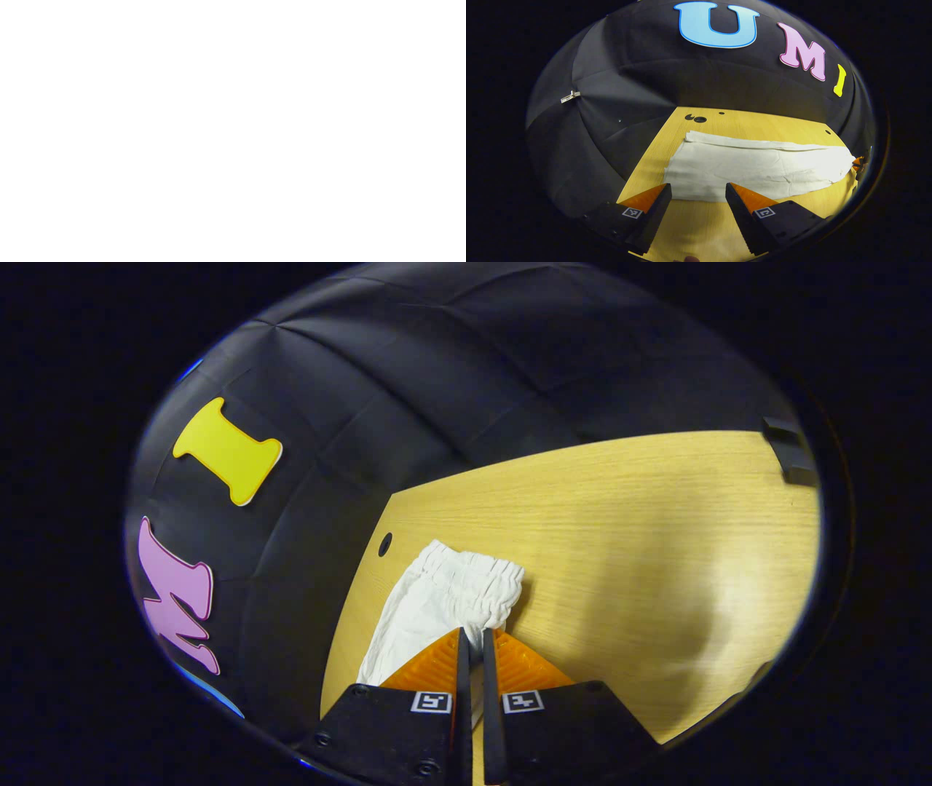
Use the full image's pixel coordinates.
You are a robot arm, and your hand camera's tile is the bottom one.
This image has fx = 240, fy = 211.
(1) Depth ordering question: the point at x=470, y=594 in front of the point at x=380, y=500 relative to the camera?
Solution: Yes.
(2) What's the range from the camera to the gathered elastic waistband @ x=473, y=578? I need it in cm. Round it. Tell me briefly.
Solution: About 17 centimetres from the camera.
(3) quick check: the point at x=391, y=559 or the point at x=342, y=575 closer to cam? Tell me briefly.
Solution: It looks like the point at x=391, y=559 is nearer.
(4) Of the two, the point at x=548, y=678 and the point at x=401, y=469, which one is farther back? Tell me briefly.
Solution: The point at x=401, y=469 is deeper.
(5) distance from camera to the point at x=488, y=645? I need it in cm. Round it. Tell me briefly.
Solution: Close to 11 centimetres.
